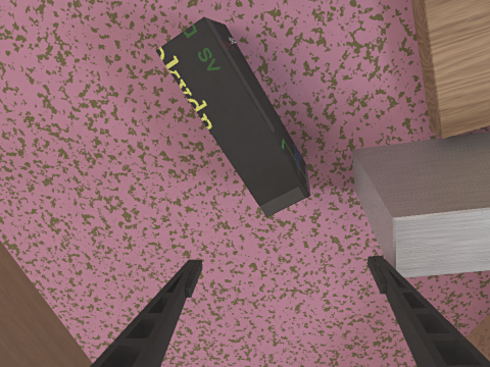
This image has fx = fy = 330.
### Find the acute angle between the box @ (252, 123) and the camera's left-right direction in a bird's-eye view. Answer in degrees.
57 degrees

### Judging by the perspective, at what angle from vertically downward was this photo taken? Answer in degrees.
24 degrees

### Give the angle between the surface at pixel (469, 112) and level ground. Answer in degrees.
0 degrees

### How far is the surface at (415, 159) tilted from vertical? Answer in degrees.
0 degrees

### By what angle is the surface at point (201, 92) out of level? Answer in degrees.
0 degrees

